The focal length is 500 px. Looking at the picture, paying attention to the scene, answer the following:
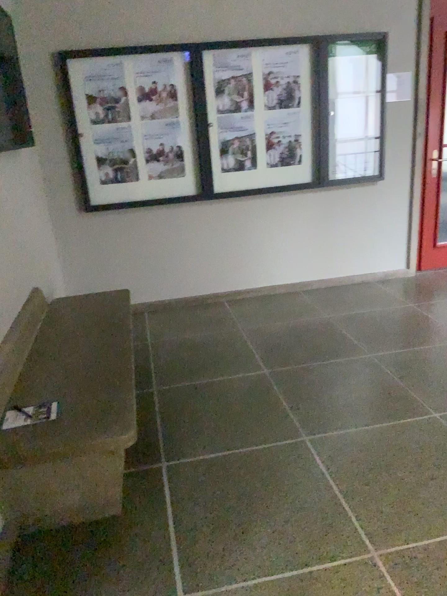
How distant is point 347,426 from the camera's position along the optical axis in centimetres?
244

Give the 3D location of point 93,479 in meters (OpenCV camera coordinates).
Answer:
(-0.49, 0.72, 1.90)

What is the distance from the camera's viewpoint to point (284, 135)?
3.98 meters

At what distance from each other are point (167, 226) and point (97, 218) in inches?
21.7

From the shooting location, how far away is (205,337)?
3561mm

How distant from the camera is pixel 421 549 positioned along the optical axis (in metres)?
1.72

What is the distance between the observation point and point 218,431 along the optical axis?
8.09 feet

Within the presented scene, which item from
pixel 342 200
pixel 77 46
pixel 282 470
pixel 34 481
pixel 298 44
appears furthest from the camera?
pixel 342 200

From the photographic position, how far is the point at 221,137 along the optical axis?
153 inches

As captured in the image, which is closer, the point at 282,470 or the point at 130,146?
the point at 282,470

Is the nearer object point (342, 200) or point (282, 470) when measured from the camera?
point (282, 470)

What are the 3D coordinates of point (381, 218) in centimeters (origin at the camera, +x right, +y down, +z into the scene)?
(140, -64, 436)

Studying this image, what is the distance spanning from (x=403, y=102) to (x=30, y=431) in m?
3.78

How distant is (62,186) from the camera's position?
12.4 ft

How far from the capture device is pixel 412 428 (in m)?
2.38

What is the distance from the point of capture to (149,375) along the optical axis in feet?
10.0

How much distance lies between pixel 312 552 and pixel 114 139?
10.1 ft

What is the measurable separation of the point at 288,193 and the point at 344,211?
0.54 m

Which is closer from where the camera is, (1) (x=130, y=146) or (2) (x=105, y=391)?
(2) (x=105, y=391)

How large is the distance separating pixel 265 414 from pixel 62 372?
3.42ft

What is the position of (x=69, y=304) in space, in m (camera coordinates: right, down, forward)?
(-0.95, 0.08, 3.08)

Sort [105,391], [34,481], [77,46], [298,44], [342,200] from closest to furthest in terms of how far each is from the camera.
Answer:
[34,481] < [105,391] < [77,46] < [298,44] < [342,200]

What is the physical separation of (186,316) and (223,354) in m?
0.79
